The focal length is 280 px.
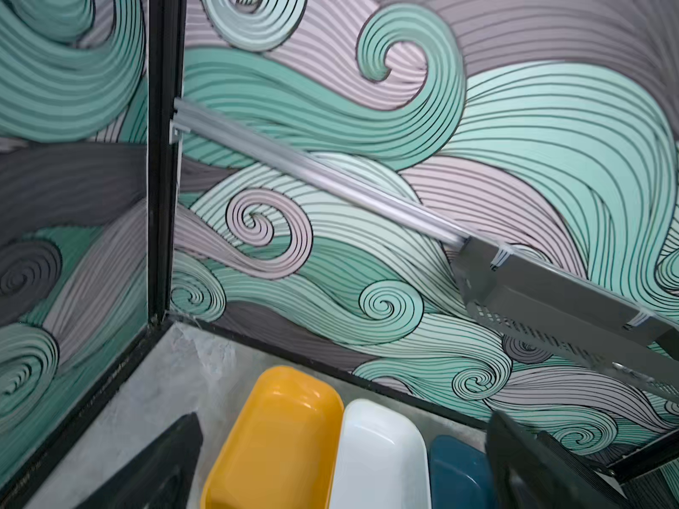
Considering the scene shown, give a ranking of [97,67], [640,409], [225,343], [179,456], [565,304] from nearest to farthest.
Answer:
[179,456]
[97,67]
[565,304]
[225,343]
[640,409]

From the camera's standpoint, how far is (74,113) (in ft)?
1.034

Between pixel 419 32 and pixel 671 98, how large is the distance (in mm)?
344

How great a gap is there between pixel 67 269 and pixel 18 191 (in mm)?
119

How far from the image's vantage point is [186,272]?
0.590 meters

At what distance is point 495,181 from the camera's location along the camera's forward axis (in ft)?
1.459

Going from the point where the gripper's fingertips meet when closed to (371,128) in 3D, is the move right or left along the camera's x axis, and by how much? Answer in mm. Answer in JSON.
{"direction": "right", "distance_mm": 47}

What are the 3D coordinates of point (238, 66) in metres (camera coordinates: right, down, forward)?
(-0.142, -0.246, 0.406)

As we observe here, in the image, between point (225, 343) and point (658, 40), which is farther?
point (225, 343)

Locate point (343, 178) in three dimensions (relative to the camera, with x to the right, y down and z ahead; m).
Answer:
(0.006, -0.111, 0.451)

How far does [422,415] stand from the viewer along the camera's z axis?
0.632 metres

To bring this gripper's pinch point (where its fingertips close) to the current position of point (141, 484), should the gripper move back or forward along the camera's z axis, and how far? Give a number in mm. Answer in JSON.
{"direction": "back", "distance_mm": 28}

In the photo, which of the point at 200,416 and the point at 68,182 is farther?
the point at 200,416

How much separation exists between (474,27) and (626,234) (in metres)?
0.396

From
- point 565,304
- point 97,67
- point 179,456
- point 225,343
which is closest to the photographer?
point 179,456

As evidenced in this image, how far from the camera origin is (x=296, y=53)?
1.284 ft

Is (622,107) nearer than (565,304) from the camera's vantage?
Yes

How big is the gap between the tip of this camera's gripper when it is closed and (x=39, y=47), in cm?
40.0

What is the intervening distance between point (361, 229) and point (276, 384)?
306 millimetres

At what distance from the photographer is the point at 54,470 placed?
365 millimetres

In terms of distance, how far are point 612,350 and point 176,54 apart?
2.354 feet

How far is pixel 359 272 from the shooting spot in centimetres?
54.5

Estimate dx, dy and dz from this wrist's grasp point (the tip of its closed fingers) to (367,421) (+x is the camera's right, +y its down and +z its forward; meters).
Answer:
(0.052, 0.245, 0.442)

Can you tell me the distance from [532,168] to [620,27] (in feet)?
0.550

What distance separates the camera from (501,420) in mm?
85

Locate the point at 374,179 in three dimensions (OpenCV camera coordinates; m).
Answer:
(0.056, -0.112, 0.459)

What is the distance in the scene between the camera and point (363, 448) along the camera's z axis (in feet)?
1.717
